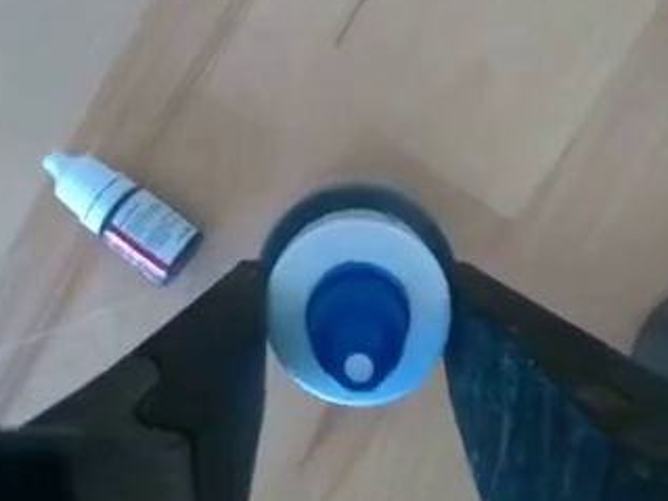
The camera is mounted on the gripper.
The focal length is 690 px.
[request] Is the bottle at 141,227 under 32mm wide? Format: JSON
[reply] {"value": true}
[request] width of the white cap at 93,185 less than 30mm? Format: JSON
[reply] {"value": true}
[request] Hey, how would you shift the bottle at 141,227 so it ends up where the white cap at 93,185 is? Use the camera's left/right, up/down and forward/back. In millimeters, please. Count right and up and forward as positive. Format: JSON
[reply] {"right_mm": -14, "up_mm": 11, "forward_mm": 4}
